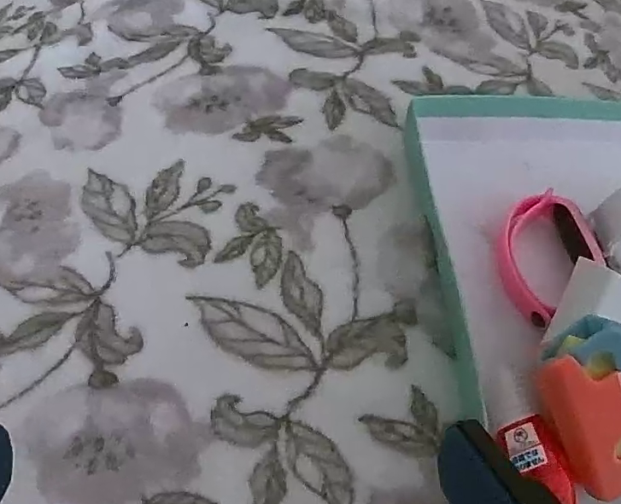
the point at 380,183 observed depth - 26.2 cm
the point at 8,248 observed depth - 23.7 cm
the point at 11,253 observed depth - 23.6 cm
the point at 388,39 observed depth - 32.2 cm
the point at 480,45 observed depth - 32.4 cm
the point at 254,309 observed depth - 22.5 cm
